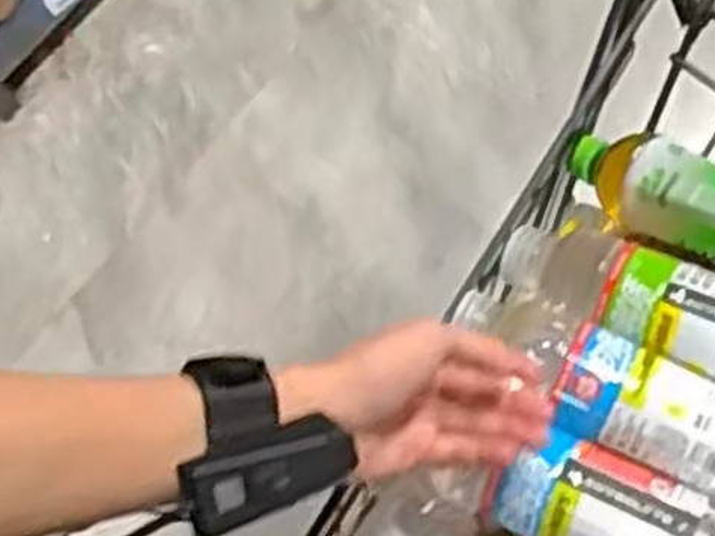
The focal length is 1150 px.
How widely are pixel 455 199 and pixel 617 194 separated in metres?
0.791

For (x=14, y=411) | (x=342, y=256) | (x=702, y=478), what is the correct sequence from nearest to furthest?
(x=14, y=411) → (x=702, y=478) → (x=342, y=256)

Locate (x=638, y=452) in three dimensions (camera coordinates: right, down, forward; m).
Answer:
(0.161, 0.105, 0.652)

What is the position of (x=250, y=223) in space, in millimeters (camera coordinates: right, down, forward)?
(-144, -60, 1567)

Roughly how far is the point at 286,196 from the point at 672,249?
35.03 inches

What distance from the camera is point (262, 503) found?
1.559 feet

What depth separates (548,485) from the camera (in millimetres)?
640

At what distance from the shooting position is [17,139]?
169.5cm

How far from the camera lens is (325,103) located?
5.269 feet

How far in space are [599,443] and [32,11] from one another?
1.174 meters

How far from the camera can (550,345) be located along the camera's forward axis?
26.02 inches

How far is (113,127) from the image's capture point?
67.06 inches

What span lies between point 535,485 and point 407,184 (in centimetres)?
91.6

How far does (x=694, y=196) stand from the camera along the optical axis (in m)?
0.694

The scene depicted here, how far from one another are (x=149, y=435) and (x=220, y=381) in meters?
0.052

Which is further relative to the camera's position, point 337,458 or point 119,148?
point 119,148

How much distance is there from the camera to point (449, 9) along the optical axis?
1.668 metres

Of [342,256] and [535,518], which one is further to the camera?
[342,256]

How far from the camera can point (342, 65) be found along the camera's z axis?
1639 millimetres

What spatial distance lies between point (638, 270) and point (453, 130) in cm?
85.9

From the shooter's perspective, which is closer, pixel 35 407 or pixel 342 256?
pixel 35 407

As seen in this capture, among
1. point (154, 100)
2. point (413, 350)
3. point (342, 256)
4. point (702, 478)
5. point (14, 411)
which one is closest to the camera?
point (14, 411)

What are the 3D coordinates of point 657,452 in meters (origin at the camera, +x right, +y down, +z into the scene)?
(0.170, 0.105, 0.647)
